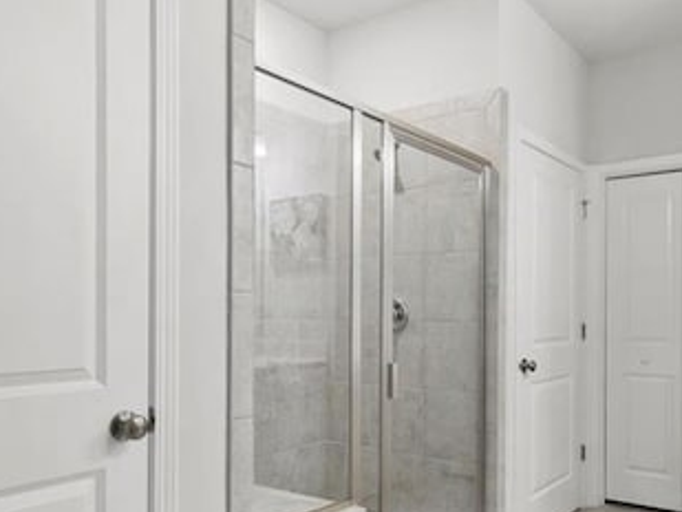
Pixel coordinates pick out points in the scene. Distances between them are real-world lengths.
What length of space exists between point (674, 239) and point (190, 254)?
9.62 ft

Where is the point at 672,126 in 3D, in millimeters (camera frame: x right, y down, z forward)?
(1860, -718, 3545)

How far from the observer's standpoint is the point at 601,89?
384 cm

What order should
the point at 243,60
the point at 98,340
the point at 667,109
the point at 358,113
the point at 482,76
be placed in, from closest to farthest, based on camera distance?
the point at 98,340, the point at 243,60, the point at 358,113, the point at 482,76, the point at 667,109

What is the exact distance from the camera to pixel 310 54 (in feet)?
11.6

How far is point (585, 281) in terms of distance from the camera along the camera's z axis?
12.2 feet

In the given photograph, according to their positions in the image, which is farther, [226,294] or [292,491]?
[292,491]

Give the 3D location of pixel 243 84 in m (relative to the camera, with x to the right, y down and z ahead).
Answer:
(-0.23, -0.41, 1.70)

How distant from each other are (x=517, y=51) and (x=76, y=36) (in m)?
2.24

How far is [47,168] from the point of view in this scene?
1.33 metres

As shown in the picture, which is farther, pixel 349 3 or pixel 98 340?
pixel 349 3

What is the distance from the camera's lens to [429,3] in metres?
3.23

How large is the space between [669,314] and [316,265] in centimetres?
232

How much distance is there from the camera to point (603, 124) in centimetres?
381

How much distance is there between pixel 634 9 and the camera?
3.26 metres

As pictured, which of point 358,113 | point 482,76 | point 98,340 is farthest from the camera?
point 482,76

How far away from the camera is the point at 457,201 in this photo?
9.22ft

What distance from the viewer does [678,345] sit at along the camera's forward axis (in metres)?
3.41

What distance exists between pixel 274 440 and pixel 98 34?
1.18 metres

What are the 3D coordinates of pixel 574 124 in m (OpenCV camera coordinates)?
(1.35, -0.75, 3.70)

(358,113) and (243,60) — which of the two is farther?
(358,113)

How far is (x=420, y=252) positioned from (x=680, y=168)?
1827 millimetres

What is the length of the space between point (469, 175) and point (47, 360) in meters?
2.01
